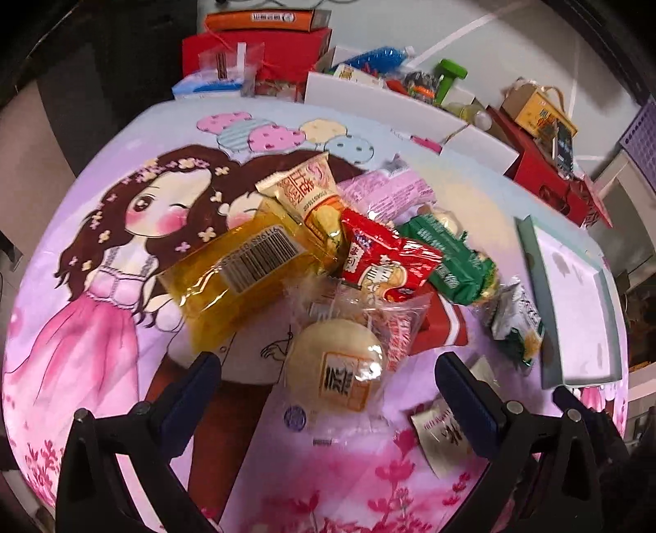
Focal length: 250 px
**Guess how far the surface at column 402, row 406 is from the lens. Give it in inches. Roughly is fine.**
6 in

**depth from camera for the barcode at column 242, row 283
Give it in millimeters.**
137 mm

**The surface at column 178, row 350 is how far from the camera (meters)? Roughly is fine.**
0.15 m

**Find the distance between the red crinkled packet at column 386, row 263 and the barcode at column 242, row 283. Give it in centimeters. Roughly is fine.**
8 cm

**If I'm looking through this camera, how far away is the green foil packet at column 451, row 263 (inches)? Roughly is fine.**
6 in

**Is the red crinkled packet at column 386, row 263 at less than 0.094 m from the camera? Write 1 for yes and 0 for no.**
0

